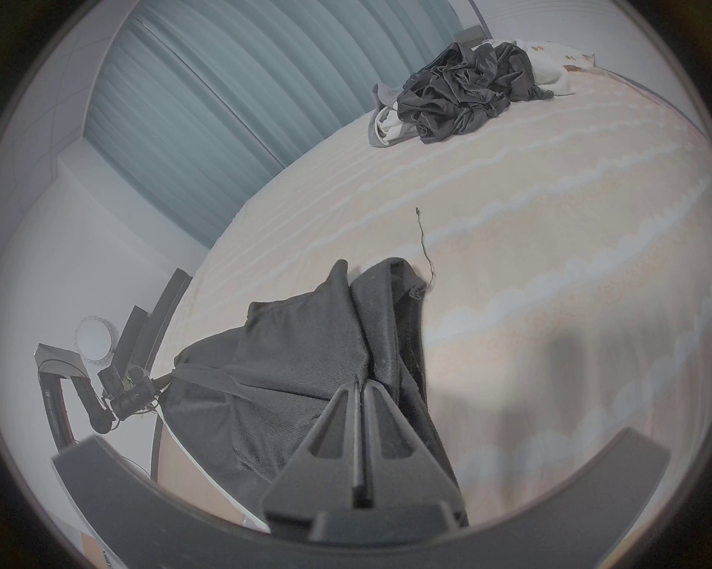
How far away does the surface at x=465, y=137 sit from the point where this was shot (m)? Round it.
about 0.21 m
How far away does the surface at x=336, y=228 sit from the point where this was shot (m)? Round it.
about 0.25 m
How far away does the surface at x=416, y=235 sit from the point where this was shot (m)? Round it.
about 0.16 m
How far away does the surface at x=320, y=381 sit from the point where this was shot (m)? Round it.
about 0.12 m
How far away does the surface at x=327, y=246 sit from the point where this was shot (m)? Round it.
about 0.24 m
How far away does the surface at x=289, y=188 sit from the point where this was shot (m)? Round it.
about 0.59 m
